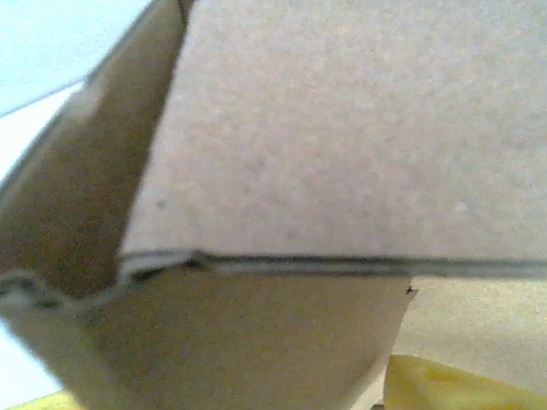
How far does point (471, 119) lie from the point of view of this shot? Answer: Approx. 51 mm
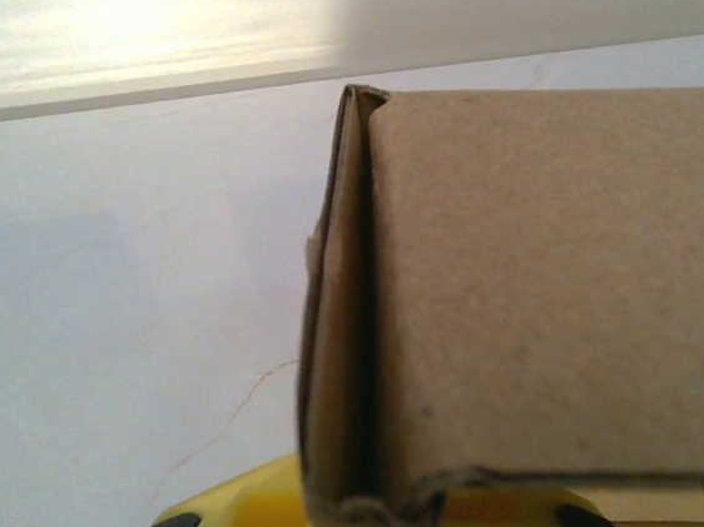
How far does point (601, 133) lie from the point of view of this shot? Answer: Approx. 64 mm
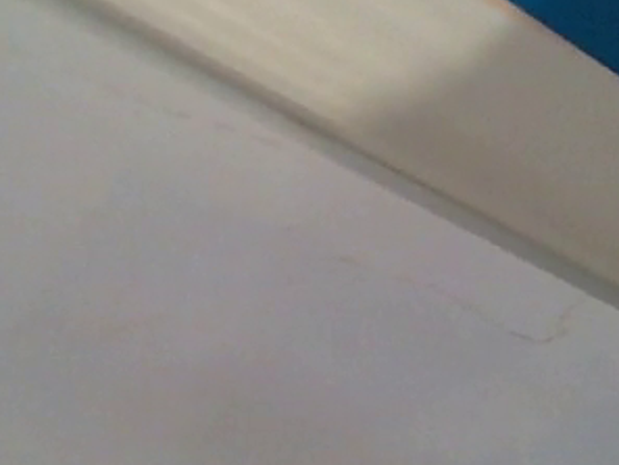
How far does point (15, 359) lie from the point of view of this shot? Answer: Approx. 345 mm
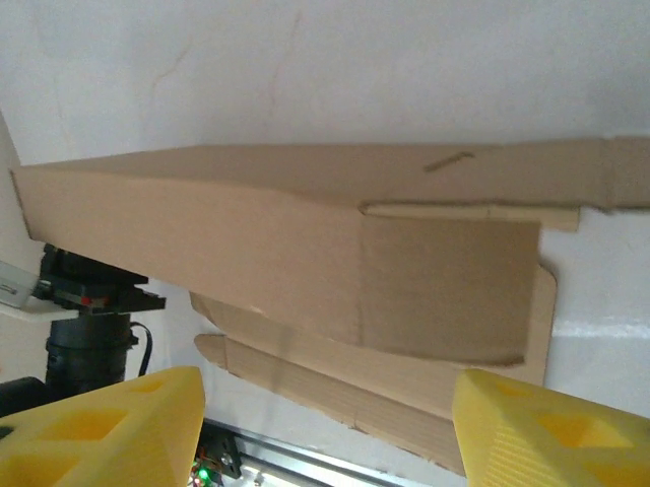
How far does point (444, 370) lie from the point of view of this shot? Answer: Approx. 301 mm
